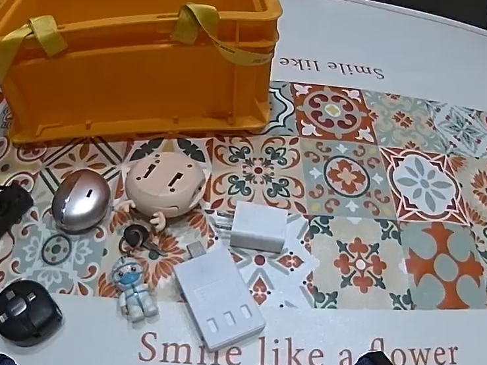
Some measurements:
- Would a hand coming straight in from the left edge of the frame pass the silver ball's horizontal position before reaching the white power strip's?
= yes
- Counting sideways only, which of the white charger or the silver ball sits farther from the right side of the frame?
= the silver ball
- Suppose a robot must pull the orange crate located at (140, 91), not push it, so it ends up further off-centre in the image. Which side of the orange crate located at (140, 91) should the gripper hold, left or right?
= left
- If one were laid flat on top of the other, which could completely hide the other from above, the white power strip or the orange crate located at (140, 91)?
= the orange crate
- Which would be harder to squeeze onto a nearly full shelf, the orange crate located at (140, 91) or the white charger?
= the orange crate
